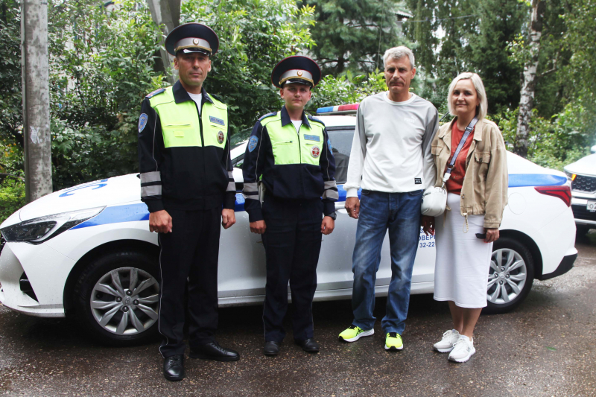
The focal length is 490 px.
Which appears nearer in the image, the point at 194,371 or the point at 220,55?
the point at 194,371

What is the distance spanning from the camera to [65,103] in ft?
22.0

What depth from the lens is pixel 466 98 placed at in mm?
3102

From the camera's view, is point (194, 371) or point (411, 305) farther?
point (411, 305)

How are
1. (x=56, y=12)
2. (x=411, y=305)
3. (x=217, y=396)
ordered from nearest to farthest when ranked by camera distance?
1. (x=217, y=396)
2. (x=411, y=305)
3. (x=56, y=12)

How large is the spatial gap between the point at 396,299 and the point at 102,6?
6.37m

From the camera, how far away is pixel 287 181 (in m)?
3.16

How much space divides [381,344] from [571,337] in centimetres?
147

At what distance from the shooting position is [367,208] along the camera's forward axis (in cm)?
338

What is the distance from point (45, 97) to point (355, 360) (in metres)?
4.11

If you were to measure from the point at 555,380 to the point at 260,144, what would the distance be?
2.36m

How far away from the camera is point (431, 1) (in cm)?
2286

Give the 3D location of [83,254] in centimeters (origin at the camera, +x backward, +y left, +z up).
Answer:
(-319, 140, -36)

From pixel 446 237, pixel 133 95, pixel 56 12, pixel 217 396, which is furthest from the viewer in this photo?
pixel 56 12

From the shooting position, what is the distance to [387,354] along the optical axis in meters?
3.36

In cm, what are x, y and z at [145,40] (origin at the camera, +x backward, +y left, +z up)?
(-612, 191, 198)

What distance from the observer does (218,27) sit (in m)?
5.90

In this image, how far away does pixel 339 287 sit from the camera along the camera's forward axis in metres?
3.73

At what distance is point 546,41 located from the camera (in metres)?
12.1

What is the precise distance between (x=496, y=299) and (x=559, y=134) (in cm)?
1024

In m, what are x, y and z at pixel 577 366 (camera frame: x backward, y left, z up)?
(-3.22, -1.85, -1.11)

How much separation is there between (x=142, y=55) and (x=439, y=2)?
19983mm

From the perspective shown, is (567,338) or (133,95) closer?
(567,338)
